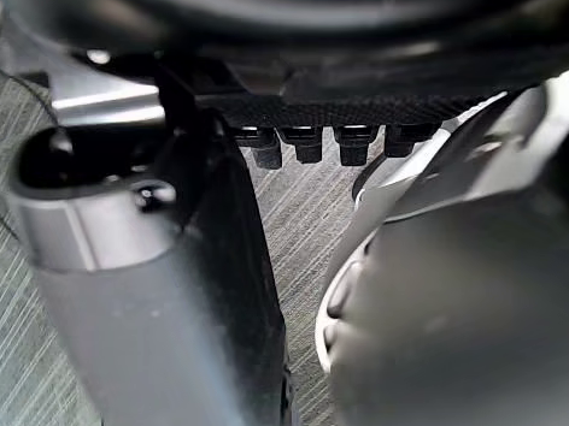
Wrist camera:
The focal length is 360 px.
Q: Which is further off, the point at (59, 303) or the point at (276, 120)?
A: The point at (276, 120).
Q: Which is further off, the point at (527, 248) or the point at (33, 370)?
A: The point at (33, 370).
Q: Which is further off, the point at (464, 58) or the point at (398, 422)?
A: The point at (398, 422).
Q: What's the z-distance of the point at (273, 407) from the camera? (Unit: centimeters)
A: About 6.1 cm.
Q: How far is the point at (464, 58) away from the point at (59, 303)? (Unit: centimeters)
A: About 6.1 cm.
Q: If you stretched a string from the point at (527, 248) straight to the point at (276, 120), how long would it be? (Unit: centimeters)
A: About 10.0 cm.
